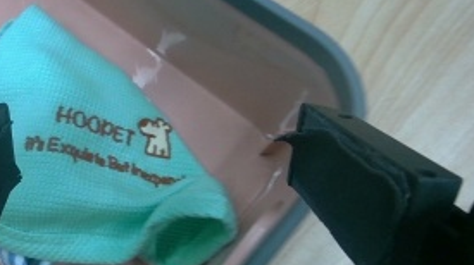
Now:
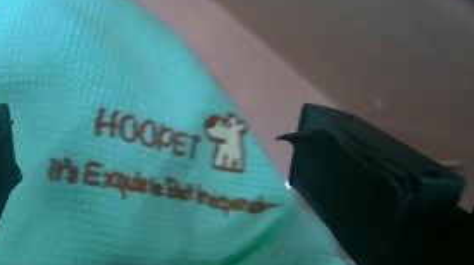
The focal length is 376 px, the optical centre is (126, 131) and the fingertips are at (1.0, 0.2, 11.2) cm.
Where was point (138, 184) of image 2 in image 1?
[86, 156]
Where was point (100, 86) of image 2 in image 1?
[60, 93]
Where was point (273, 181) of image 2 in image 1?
[192, 164]
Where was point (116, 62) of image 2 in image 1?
[71, 80]
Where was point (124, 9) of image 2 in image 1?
[82, 50]
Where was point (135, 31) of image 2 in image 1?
[88, 63]
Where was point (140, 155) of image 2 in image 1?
[88, 137]
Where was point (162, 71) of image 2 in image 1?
[107, 88]
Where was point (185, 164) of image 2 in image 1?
[122, 148]
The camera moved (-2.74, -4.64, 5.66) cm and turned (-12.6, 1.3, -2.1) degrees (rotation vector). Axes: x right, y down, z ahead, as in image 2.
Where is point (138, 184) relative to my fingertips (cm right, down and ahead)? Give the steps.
In image 1: (86, 156)
Lens distortion: small
With the camera's turn undone = (86, 156) rotated by (12.6, -1.3, 2.1) degrees = (78, 71)
Disparity in y = 71 - 184 = -113 px
Pixels from centre = 71 - 131 = -60 px
Depth = (focal length * move down - pixels from centre * move ahead) / disparity = (376 * (-4.64) - (-60) * 5.66) / (-113) = (-1744.64 - (-339.6)) / (-113) = -1405.04 / (-113) = 12.4 cm
Right of the camera = (x - centre x) * depth / focal length = (138 - 126) * 12.4 / 376 = 0.4 cm
Down from the camera = (y - centre y) * depth / focal length = (184 - 131) * 12.4 / 376 = 1.7 cm
Offset = (right, down, depth) - fingertips = (0.4, 1.7, 12.4) - (1.0, 0.2, 11.2) = (-0.6, 1.5, 1.2) cm
Would the fingertips close on that exact spot? no
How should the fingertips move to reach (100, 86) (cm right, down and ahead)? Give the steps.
In image 1: (60, 93)
Lens distortion: small
With the camera's turn undone = (60, 93) rotated by (12.6, -1.3, 2.1) degrees = (51, 3)
Disparity in y = 3 - 86 = -83 px
Pixels from centre = 3 - 131 = -128 px
Depth = (focal length * move down - pixels from centre * move ahead) / disparity = (376 * (-4.64) - (-128) * 5.66) / (-83) = (-1744.64 - (-724.48)) / (-83) = -1020.16 / (-83) = 12.3 cm
Right of the camera = (x - centre x) * depth / focal length = (100 - 126) * 12.3 / 376 = -0.9 cm
Down from the camera = (y - centre y) * depth / focal length = (86 - 131) * 12.3 / 376 = -1.5 cm
Offset = (right, down, depth) - fingertips = (-0.9, -1.5, 12.3) - (1.0, 0.2, 11.2) = (-1.9, -1.7, 1.1) cm
Would the fingertips close on that exact spot? no
